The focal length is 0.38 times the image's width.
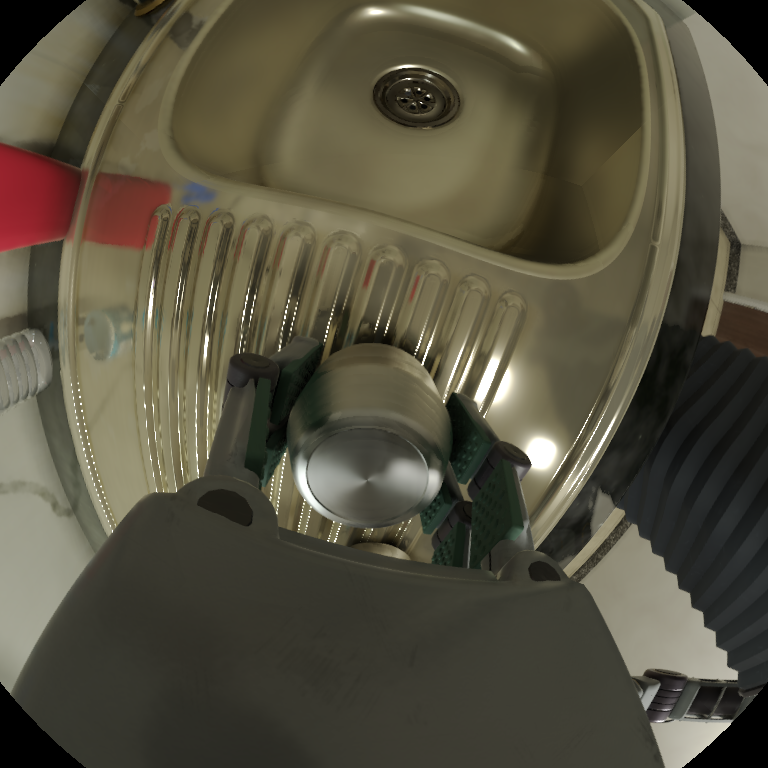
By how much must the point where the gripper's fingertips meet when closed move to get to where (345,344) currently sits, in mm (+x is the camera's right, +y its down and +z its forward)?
(-15, -41, 28)

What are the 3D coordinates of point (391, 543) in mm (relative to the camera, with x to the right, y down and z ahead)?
(6, 128, 211)

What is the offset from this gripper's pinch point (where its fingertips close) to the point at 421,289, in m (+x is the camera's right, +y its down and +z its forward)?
(0.025, -0.068, 0.016)

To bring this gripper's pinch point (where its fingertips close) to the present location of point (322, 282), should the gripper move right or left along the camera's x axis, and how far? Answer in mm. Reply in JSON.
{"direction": "left", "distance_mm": 25}

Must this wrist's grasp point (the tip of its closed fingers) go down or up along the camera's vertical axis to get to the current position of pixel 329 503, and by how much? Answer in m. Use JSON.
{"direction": "down", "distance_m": 0.023}

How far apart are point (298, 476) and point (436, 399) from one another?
55 millimetres

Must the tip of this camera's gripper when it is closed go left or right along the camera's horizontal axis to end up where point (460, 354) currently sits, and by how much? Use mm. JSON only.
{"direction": "right", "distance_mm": 48}

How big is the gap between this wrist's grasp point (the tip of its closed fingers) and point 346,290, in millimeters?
72

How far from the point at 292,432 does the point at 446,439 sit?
0.05 metres

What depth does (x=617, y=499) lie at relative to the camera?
0.21 meters

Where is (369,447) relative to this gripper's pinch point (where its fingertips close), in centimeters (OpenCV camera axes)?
(0.2, 0.0, -3.9)

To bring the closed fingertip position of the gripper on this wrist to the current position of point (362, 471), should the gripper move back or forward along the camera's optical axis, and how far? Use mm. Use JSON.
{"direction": "back", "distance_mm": 36}

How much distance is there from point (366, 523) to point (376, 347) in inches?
2.87

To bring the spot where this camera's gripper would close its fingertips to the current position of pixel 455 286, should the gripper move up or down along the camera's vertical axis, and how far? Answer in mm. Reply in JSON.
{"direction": "up", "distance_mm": 71}

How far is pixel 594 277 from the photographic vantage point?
143 mm

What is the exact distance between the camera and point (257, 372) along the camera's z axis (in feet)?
0.25

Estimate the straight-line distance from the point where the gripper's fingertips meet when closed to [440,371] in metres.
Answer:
0.06

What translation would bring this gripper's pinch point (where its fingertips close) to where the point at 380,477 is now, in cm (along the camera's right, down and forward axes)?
(0.5, 1.1, -3.5)

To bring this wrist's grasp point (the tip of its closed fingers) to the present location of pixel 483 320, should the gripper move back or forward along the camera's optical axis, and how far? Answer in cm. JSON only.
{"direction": "forward", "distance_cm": 2.6}

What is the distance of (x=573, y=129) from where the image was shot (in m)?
0.18
